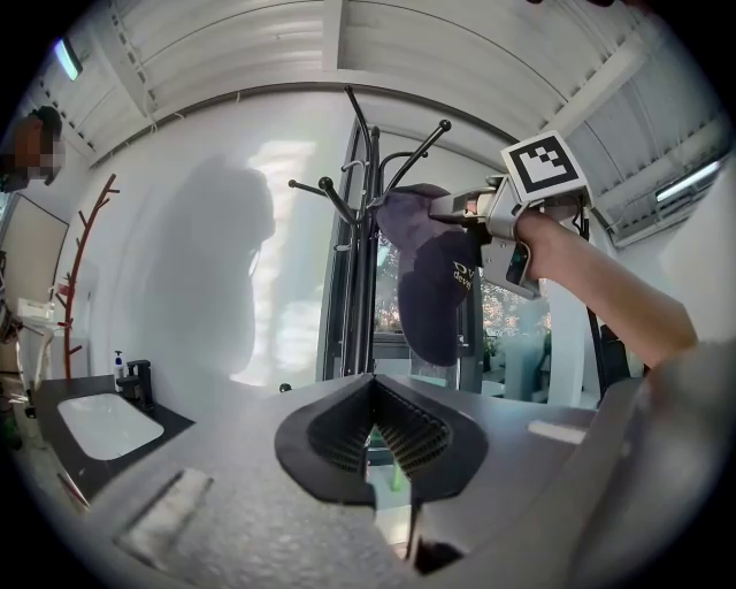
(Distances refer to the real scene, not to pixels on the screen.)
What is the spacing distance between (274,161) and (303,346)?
2.576 feet

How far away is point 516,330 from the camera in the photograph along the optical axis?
109.1cm

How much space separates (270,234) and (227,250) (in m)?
0.173

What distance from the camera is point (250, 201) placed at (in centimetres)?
55.0

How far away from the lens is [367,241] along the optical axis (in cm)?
31.3

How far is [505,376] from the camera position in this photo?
3.818 feet

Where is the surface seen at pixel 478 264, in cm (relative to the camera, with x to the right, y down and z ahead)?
(14.1, -3.7, 20.0)

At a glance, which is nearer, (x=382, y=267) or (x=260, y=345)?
(x=260, y=345)

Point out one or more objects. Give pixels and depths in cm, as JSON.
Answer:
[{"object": "cap", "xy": [435, 288], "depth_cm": 19.0}]

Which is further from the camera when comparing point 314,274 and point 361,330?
point 314,274

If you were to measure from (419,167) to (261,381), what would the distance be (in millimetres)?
1339

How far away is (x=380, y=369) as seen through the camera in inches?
30.93

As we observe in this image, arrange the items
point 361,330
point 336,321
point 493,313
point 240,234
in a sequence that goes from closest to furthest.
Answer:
point 361,330 → point 240,234 → point 336,321 → point 493,313

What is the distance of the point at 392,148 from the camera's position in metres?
0.947

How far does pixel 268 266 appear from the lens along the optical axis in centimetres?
51.4

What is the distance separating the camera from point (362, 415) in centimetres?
9.0

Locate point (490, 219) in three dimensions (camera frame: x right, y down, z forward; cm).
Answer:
(11.7, -7.1, 14.1)

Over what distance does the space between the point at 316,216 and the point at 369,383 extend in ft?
1.989
